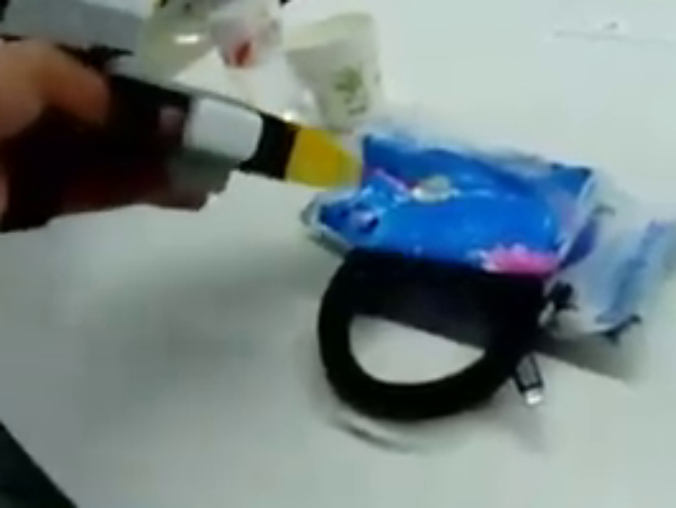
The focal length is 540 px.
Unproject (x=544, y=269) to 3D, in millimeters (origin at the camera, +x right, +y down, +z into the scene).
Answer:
(89, 6, 223)

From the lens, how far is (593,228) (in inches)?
10.81

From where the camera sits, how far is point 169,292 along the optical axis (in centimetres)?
34.9

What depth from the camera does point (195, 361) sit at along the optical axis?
0.297 metres

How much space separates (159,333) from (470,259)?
0.640ft

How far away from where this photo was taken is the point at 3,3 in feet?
0.611

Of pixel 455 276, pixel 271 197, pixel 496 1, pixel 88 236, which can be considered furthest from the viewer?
pixel 496 1

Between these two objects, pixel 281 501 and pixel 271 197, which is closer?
pixel 281 501

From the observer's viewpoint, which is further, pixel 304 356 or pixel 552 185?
pixel 304 356

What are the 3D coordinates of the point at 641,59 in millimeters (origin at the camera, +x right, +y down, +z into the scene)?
(281, -184, 426)

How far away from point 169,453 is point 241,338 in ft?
0.254

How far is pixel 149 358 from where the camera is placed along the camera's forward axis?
30.8 cm

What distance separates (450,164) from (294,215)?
0.126 m

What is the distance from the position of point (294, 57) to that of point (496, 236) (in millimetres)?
232

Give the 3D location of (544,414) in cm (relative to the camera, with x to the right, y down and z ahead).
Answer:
(9.1, 7.0, 21.8)

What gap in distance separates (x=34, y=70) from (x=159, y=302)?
19.6 cm

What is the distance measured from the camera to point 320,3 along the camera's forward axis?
76.8cm

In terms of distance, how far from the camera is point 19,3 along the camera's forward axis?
17.8 cm

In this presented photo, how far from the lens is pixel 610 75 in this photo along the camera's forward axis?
16.32 inches

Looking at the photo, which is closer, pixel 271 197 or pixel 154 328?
pixel 154 328

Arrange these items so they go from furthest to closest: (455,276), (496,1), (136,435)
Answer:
(496,1)
(136,435)
(455,276)

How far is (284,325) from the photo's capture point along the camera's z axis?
30.0 centimetres

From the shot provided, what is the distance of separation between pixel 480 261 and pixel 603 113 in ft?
0.745
